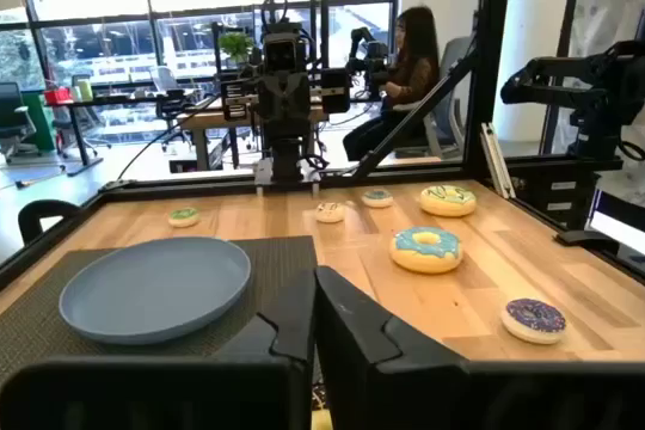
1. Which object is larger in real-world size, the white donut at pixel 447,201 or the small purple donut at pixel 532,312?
the white donut
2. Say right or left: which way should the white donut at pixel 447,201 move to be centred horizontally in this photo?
left
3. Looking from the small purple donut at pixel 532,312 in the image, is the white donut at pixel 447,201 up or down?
up
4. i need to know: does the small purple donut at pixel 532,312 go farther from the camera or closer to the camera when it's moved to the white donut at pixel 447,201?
farther
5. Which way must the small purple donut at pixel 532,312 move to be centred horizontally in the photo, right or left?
left
